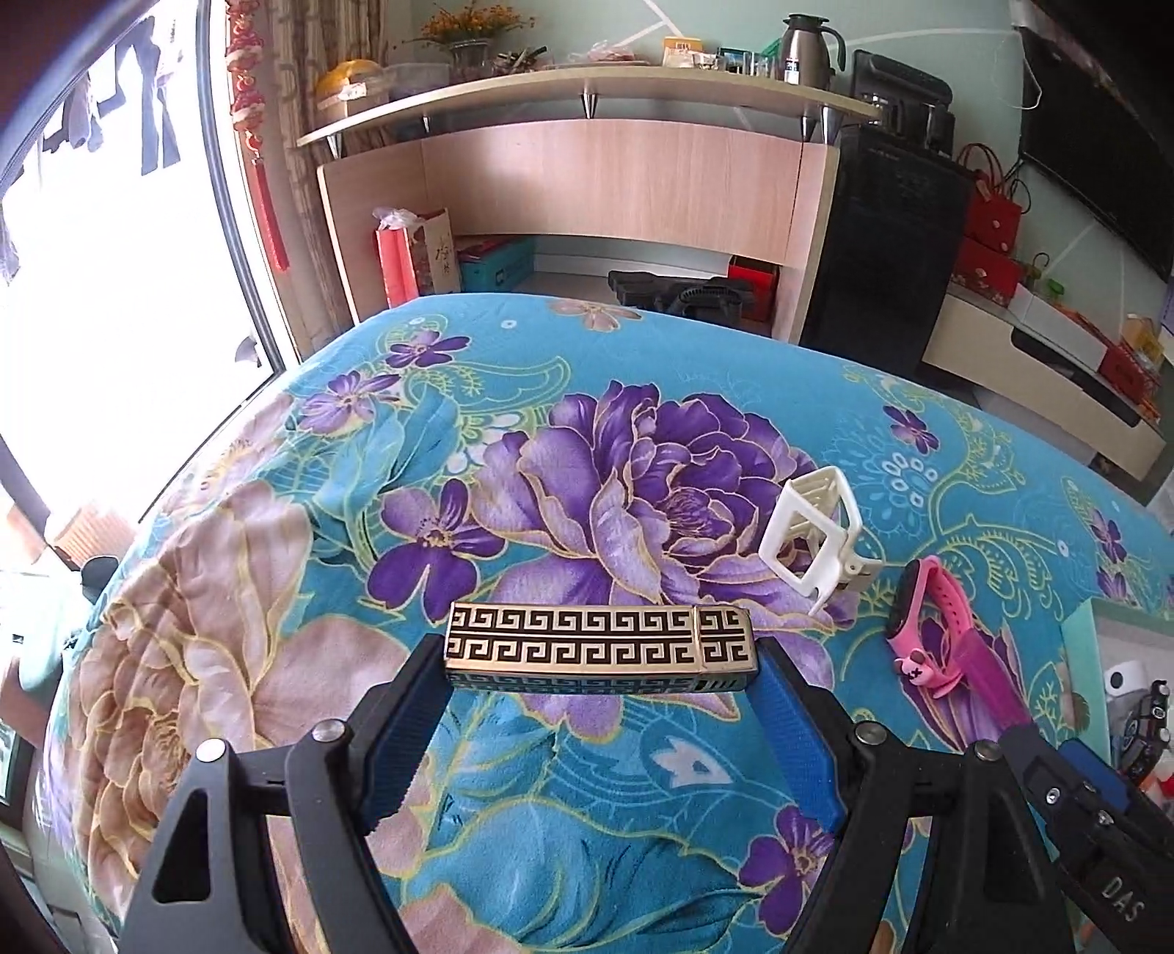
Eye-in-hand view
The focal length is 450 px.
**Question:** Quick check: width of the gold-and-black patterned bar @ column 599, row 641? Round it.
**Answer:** 2 cm.

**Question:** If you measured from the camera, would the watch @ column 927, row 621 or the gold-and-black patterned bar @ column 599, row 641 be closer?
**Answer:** The gold-and-black patterned bar.

